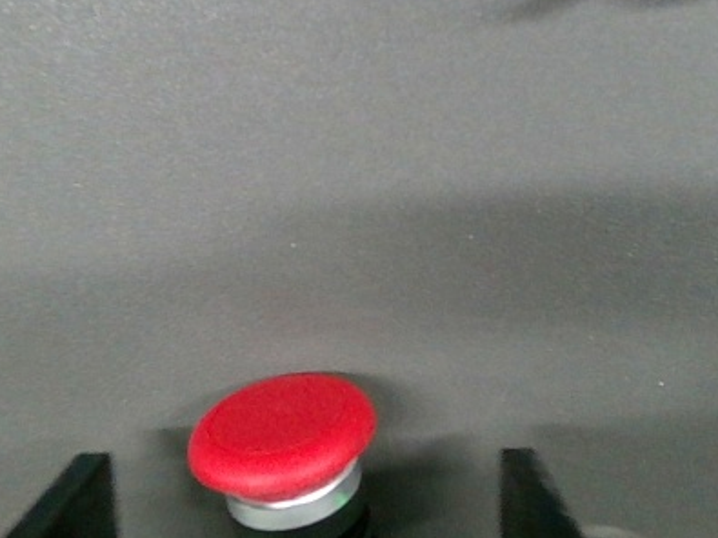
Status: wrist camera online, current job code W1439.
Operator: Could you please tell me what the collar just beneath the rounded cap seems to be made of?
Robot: It seems to be made of silvery metal, or of plastic with a metallic finish.
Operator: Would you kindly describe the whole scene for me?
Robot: A red mushroom-shaped push button with a silvery collar and a dark base stands in front of a plain grey surface. Two dark gripper fingers show at the bottom edge, one on either side of the button. Soft shadows fall across the grey surface, and the image is slightly blurry.
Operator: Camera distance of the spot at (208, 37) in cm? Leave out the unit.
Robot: 14.4
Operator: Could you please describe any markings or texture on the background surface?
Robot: It has a fine, grainy texture with a few tiny pale specks scattered over it.
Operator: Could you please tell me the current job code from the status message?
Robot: The current job code is W1439.
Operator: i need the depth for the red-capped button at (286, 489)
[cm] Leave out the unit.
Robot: 13.4
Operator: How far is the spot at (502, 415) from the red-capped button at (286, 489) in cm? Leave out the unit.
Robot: 5.7
